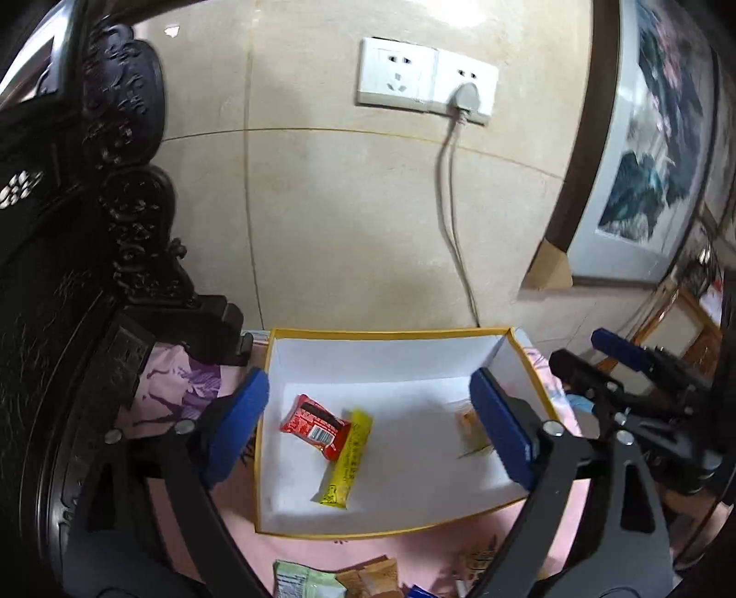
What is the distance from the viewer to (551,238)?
0.40 m

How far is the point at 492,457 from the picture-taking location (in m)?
0.32

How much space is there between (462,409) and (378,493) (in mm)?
177

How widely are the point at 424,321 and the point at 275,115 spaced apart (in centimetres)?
41.4

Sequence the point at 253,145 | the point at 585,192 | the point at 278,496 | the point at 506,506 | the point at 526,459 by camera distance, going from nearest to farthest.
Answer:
the point at 526,459 → the point at 506,506 → the point at 278,496 → the point at 253,145 → the point at 585,192

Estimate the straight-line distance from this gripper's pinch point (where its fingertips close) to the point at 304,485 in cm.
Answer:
25.4

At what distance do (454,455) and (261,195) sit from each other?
0.43m

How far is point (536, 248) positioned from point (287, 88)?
461mm

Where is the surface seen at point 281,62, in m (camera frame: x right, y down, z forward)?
(-0.097, -0.260, 0.229)

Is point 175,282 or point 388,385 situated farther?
point 388,385

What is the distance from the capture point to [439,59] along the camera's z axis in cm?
24.0

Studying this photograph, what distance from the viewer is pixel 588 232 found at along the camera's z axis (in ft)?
1.25

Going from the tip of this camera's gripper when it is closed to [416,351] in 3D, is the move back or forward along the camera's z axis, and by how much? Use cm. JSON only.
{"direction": "forward", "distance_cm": 23.5}

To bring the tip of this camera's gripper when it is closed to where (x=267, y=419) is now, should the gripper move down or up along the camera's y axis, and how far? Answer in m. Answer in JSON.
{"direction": "down", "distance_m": 0.094}

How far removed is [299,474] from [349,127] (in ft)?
1.38

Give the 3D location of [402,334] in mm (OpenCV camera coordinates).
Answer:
(43, 51, 344)

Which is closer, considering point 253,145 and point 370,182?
point 253,145

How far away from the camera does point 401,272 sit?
0.43 m

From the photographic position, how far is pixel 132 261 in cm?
26.6

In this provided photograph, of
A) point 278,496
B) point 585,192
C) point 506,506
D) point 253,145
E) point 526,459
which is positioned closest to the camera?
point 526,459

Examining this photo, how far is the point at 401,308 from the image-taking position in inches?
19.02

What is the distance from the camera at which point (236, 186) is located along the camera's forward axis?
1.037 feet

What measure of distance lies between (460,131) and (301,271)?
0.971ft

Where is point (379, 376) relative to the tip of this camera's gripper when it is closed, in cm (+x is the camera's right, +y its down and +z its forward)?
(1.7, 8.5, 26.4)

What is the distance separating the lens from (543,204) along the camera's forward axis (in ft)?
1.25

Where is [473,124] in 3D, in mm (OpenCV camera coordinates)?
(137, -217, 300)

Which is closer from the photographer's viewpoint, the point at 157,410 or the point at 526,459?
the point at 526,459
